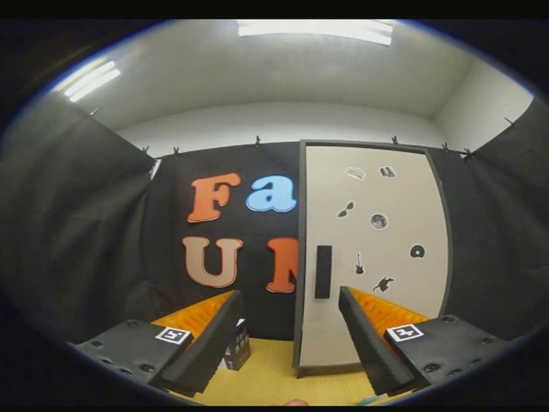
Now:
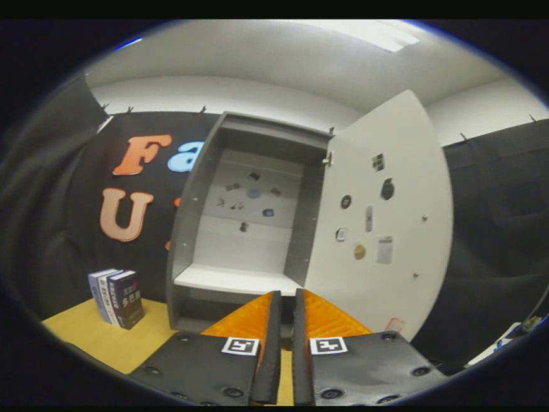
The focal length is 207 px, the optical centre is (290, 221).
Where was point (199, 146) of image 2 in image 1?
[274, 180]
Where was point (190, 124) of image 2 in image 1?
[253, 158]
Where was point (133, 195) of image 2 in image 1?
[219, 242]
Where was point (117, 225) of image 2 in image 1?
[208, 273]
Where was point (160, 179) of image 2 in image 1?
[243, 222]
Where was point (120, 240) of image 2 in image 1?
[214, 286]
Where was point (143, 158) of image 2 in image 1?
[217, 202]
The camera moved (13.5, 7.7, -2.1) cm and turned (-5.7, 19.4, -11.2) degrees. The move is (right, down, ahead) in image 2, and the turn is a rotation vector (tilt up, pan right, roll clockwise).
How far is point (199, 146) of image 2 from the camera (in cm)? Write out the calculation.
In image 1: (274, 180)
Lens distortion: too large to triangulate
Estimated depth ≈ 102.2 cm
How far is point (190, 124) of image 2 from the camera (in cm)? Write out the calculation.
In image 1: (253, 158)
Lens distortion: too large to triangulate
Estimated depth ≈ 104.7 cm
